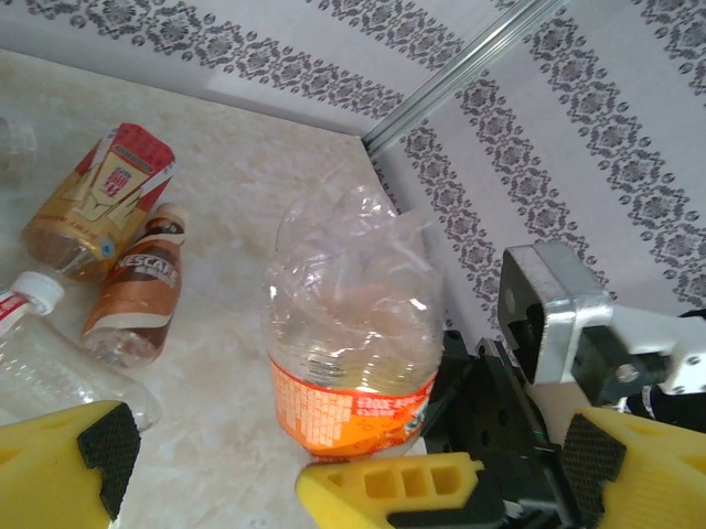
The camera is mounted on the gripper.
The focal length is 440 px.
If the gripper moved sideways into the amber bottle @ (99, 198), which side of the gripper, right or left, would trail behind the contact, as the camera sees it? right
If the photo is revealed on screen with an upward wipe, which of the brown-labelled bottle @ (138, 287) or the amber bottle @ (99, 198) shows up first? the brown-labelled bottle
